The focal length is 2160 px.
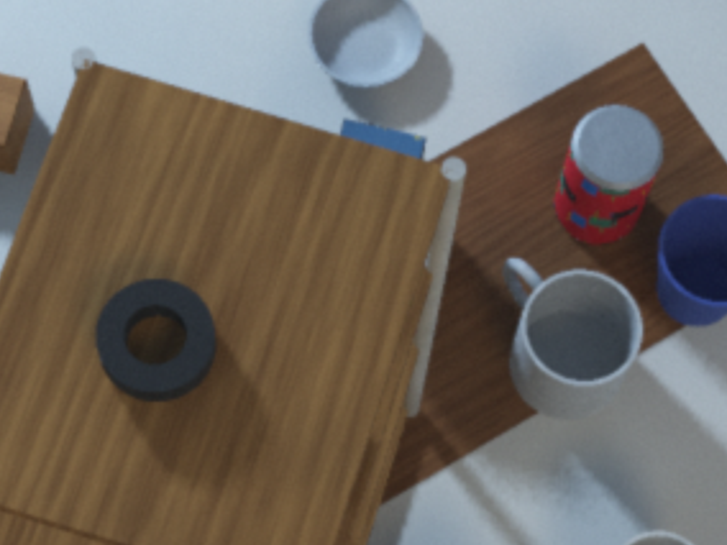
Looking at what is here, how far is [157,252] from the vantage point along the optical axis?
1135 mm

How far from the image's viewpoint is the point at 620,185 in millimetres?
1537

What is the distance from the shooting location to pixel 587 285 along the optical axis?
1.57 metres

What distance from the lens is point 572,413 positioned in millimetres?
1586

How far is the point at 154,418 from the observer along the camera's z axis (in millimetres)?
1105

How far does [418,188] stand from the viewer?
1.15 metres
